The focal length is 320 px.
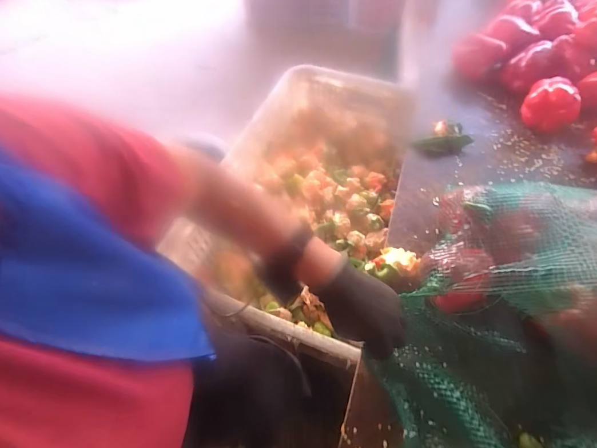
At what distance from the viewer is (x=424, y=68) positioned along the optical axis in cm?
121.9

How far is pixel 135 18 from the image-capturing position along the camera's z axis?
142.5 centimetres

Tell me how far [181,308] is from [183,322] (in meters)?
0.01

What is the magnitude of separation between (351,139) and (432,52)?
63.7cm

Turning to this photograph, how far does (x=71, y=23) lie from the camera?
4.475ft

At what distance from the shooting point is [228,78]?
4.973ft

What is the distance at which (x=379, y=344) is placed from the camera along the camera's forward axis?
382 mm

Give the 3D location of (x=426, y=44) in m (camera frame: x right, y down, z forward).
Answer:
(0.484, -0.676, 1.222)

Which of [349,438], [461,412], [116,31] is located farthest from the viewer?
[116,31]

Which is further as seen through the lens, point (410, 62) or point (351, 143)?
point (410, 62)

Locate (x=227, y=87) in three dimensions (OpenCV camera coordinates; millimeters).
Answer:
(-341, -653, 1552)

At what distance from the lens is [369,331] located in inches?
14.99

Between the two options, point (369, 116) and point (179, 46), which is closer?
point (369, 116)

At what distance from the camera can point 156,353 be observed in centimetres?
24.0

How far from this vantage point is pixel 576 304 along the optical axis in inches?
15.12

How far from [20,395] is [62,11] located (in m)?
1.71

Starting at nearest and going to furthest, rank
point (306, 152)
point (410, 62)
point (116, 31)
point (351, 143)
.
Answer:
point (306, 152) < point (351, 143) < point (410, 62) < point (116, 31)

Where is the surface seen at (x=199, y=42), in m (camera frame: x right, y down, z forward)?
(-0.435, -0.796, 1.420)

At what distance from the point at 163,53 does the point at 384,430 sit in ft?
5.48

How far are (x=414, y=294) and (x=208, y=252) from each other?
1.425 feet

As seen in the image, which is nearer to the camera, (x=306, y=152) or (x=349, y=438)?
(x=349, y=438)

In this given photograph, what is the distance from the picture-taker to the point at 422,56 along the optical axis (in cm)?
123.0

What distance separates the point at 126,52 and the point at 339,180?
1.34 metres
